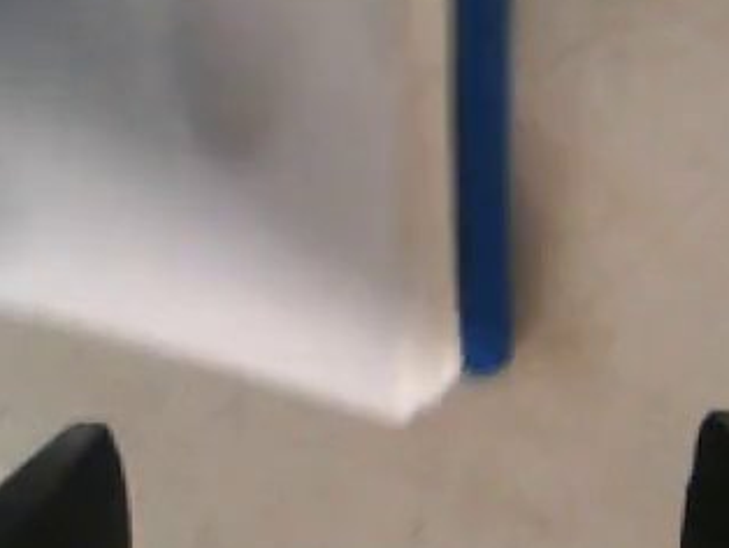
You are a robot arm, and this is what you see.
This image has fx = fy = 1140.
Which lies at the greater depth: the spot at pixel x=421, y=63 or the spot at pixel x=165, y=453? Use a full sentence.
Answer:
Given the spot at pixel x=421, y=63 and the spot at pixel x=165, y=453, the farther one from the lens is the spot at pixel x=165, y=453.
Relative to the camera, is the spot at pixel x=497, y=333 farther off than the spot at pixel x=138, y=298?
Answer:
nope
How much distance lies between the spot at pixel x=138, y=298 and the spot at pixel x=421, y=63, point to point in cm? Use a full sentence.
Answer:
From the spot at pixel x=138, y=298 to the spot at pixel x=421, y=63 it is 5.9 cm.
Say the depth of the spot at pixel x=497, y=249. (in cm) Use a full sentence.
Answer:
Relative to the camera, the spot at pixel x=497, y=249 sits at a depth of 14.1 cm.
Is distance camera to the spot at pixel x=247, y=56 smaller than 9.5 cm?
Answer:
nope
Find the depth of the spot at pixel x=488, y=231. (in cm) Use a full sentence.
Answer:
Measured from the camera, the spot at pixel x=488, y=231 is 14.1 cm away.
